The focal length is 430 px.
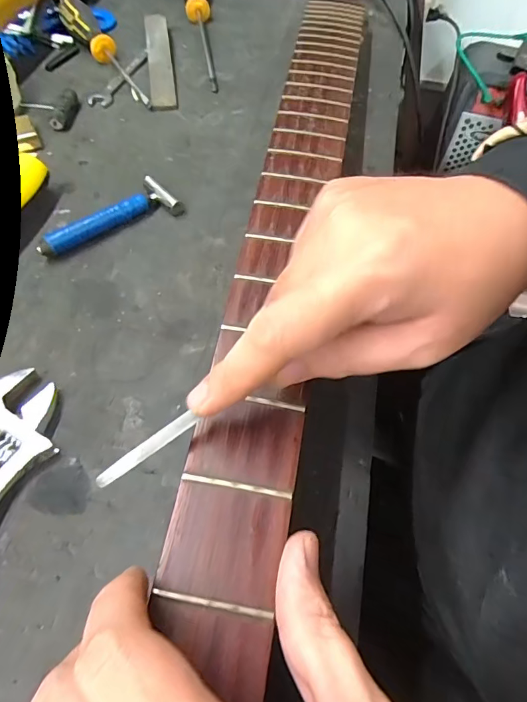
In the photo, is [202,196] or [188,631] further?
[202,196]

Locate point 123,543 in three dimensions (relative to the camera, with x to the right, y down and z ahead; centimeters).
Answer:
(-7.2, 9.8, 21.9)

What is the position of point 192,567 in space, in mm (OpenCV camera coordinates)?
(-28, 86, 171)

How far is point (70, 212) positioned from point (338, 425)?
0.871 feet

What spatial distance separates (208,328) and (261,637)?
18.2 centimetres

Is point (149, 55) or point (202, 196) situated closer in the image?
point (202, 196)

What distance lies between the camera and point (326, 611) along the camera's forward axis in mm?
159

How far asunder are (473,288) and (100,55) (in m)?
0.473

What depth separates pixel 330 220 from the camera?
17.1cm

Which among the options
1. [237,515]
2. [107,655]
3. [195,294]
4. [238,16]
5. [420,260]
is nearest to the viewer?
[107,655]

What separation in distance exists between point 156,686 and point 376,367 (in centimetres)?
13.3

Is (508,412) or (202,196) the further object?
(202,196)

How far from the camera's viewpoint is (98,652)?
11.8 cm

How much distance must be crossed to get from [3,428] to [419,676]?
0.341 m

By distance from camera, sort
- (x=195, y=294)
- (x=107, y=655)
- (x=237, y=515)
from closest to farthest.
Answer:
(x=107, y=655), (x=237, y=515), (x=195, y=294)

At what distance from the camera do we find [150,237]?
33.1 cm

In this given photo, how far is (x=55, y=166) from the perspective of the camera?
1.208 ft

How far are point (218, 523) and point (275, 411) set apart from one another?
5.8 cm

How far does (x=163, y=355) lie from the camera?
277 mm

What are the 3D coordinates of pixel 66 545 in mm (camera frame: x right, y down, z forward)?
(-101, 99, 219)

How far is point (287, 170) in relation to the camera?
1.036ft

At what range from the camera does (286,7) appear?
56.0 cm

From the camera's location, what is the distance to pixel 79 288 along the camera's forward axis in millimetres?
301
